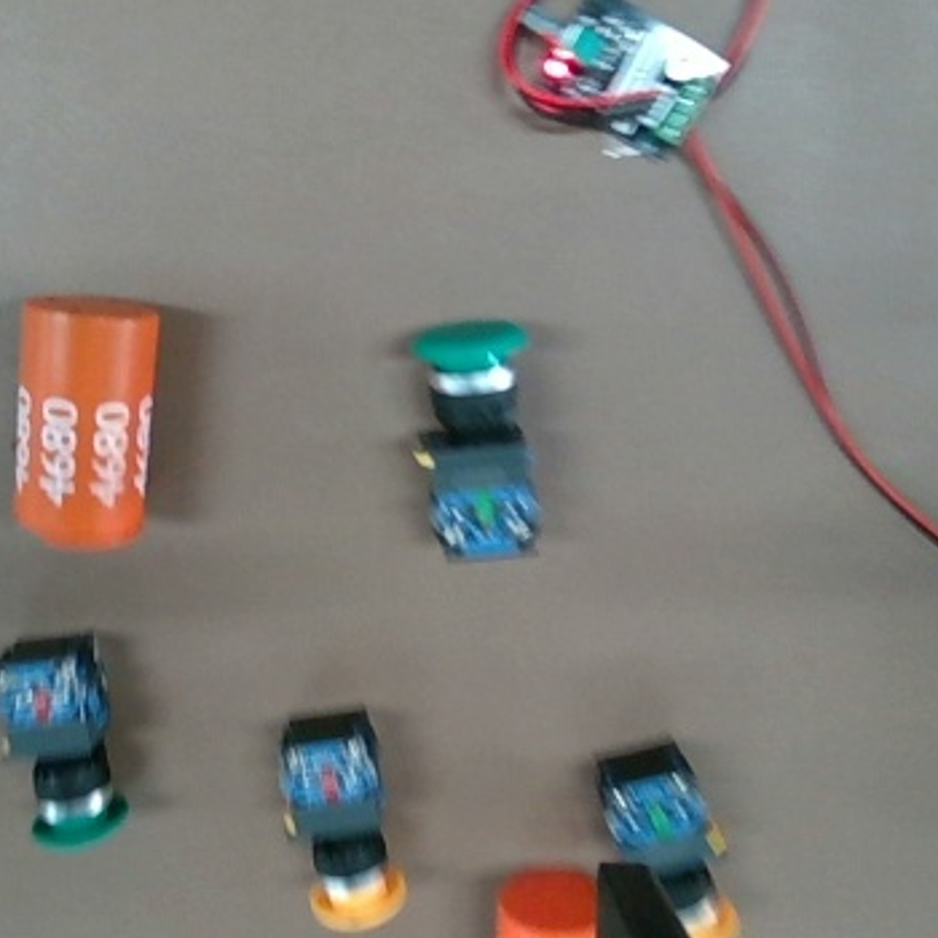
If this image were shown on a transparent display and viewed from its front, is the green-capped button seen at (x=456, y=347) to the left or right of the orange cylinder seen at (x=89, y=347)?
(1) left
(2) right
2
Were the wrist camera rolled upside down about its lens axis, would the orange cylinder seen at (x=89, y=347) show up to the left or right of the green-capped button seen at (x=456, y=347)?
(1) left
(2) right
2
